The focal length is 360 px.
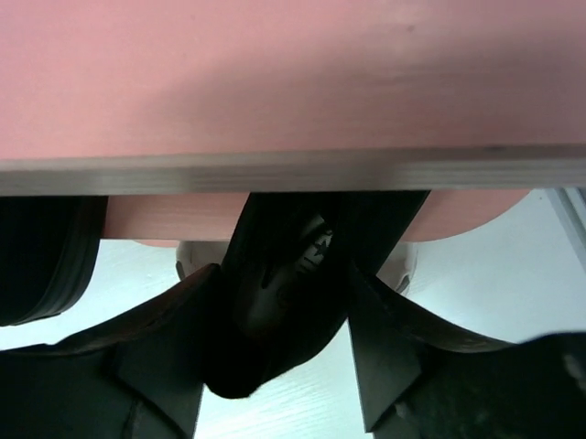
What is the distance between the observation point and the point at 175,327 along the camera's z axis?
0.298ft

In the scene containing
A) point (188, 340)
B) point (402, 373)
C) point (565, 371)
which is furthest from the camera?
point (188, 340)

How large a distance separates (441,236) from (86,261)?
18.9cm

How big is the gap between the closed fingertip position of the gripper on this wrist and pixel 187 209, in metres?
0.08

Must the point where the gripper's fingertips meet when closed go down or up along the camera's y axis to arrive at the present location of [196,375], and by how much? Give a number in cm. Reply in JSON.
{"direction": "down", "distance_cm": 2.8}

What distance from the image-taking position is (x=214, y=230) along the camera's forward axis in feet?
0.67

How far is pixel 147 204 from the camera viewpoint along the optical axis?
0.21 metres

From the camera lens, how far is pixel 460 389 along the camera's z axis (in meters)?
0.05

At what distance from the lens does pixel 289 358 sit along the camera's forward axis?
5.25 inches

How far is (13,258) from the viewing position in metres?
0.16

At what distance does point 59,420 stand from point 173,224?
161 millimetres

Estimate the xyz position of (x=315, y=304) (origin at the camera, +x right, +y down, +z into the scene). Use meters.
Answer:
(0.008, 0.031, 0.136)

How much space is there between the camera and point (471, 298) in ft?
1.19

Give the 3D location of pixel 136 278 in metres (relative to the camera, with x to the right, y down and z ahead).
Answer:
(-0.177, 0.063, 0.403)

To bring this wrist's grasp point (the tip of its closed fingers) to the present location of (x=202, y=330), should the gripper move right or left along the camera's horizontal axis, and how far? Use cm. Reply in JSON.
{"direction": "left", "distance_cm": 2.5}

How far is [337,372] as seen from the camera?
1.215 feet

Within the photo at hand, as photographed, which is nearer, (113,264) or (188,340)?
(188,340)

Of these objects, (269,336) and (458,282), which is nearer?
(269,336)

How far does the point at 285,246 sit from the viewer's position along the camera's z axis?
133 millimetres

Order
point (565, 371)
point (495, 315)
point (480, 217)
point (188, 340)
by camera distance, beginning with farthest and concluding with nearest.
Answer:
1. point (495, 315)
2. point (480, 217)
3. point (188, 340)
4. point (565, 371)

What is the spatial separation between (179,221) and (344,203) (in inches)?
4.49

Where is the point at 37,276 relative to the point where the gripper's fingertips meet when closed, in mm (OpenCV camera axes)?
(-116, 6, 18)

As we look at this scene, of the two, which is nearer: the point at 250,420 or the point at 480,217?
the point at 480,217

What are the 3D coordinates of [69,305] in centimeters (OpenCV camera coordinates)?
(-12.1, 4.4, 19.2)

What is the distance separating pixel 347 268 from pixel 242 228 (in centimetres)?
4.2

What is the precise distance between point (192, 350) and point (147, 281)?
1.069 ft
